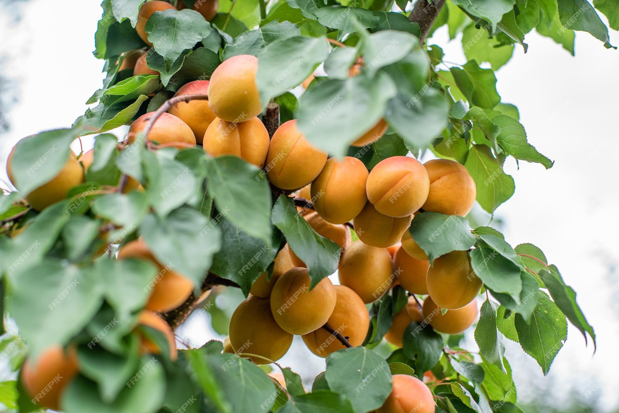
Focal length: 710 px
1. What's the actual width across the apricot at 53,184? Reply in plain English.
The width of the apricot at 53,184 is 4.6 cm.
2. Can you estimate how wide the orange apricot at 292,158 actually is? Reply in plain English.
To grasp the orange apricot at 292,158, the gripper must open about 4.7 cm.
